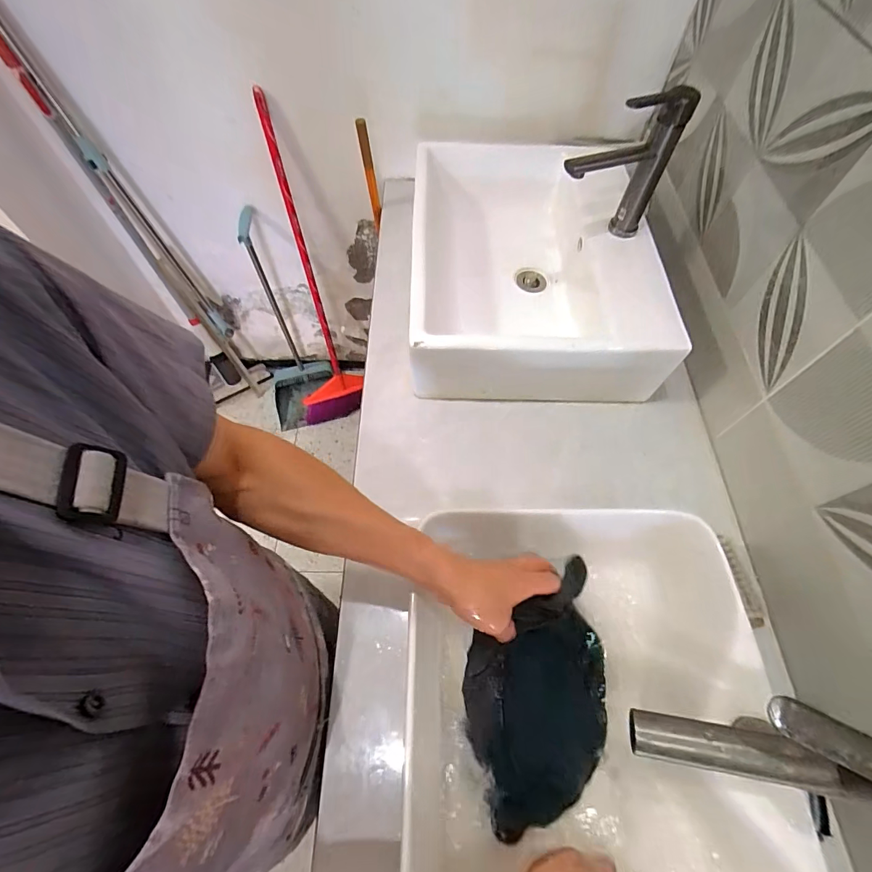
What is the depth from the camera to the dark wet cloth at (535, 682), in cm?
47.6
